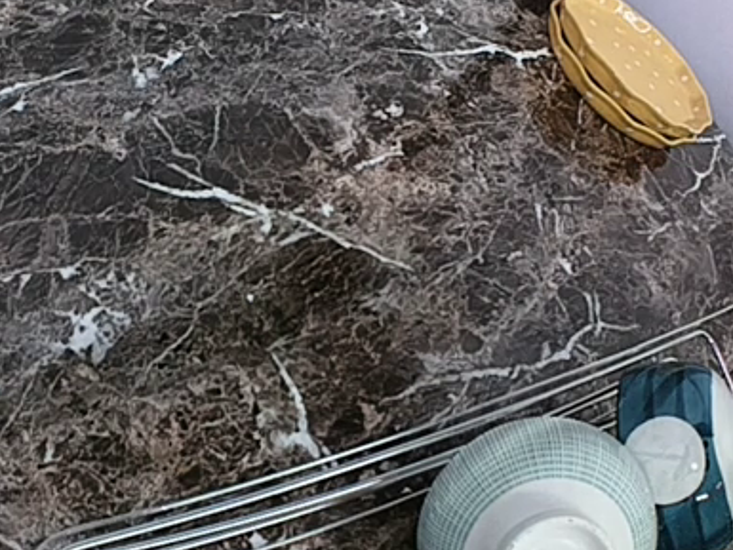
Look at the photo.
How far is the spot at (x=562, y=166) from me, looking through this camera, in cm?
50.6 cm.
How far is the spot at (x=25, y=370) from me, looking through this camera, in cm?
27.5 cm.
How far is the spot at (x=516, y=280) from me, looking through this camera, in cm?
42.8 cm.
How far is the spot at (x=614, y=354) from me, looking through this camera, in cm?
44.1 cm.
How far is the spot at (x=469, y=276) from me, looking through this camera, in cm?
41.2 cm.
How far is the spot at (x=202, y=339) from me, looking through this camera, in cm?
32.1 cm.
